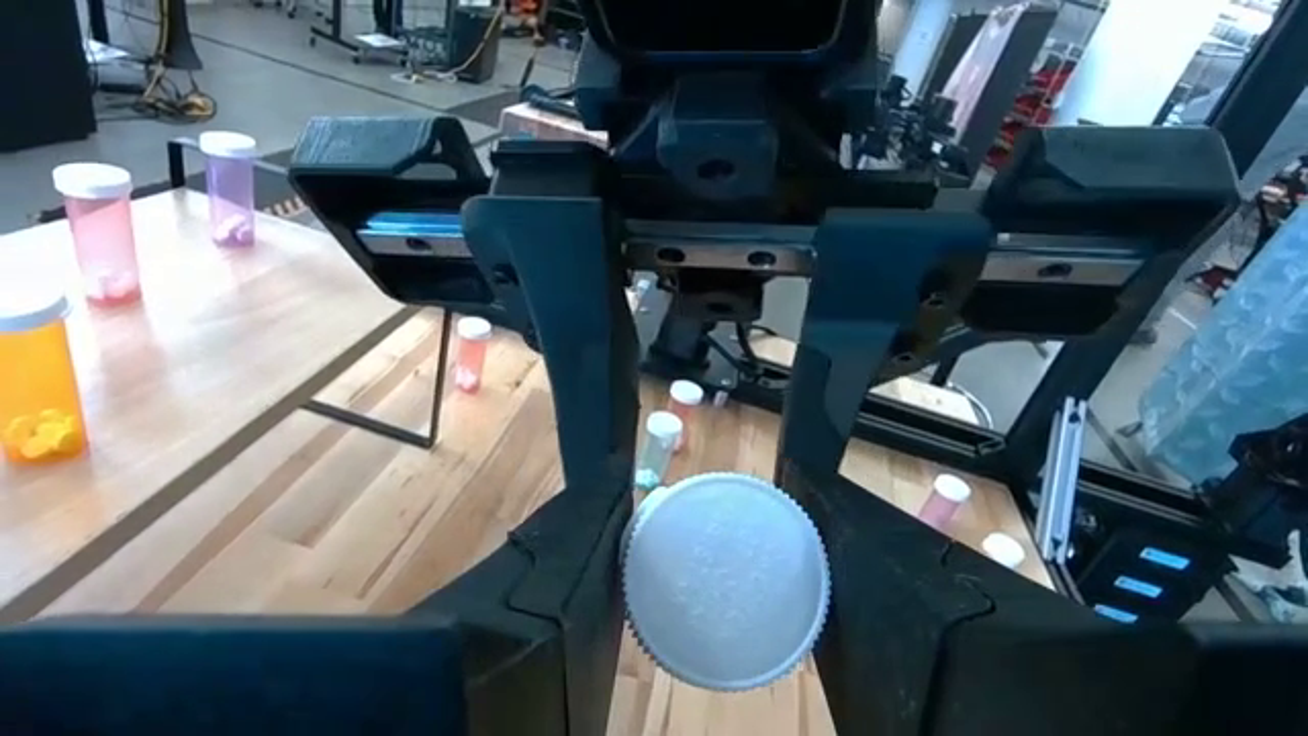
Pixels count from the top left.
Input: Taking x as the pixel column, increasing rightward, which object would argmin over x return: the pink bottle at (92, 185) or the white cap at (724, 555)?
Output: The pink bottle.
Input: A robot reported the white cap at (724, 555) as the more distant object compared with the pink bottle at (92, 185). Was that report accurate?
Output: No.
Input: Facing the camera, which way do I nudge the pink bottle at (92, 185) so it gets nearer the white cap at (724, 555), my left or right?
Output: Left.
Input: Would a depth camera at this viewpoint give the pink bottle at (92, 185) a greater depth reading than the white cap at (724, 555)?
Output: Yes.
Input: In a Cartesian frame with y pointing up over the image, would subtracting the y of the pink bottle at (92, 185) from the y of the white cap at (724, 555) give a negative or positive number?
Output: Negative.
